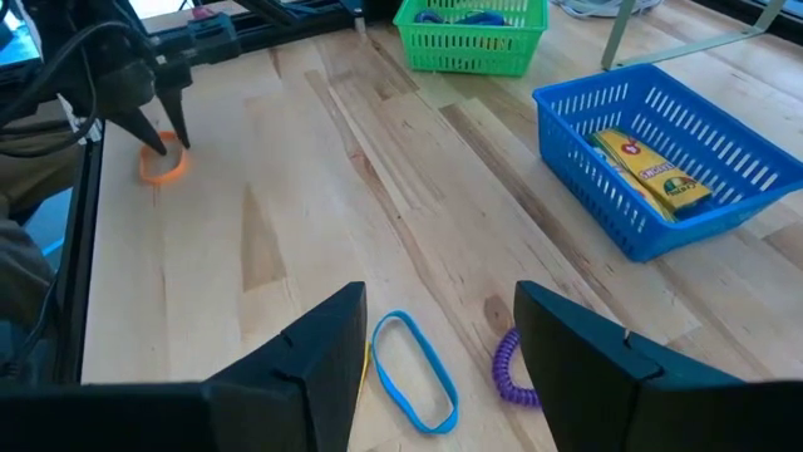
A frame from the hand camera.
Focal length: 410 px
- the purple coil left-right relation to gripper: Right
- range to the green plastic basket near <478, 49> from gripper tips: 37.2 cm
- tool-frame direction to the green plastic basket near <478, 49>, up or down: Up
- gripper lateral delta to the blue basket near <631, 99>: Right by 17.9 cm
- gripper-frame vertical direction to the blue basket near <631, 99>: Up
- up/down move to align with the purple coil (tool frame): Down by 10.7 cm
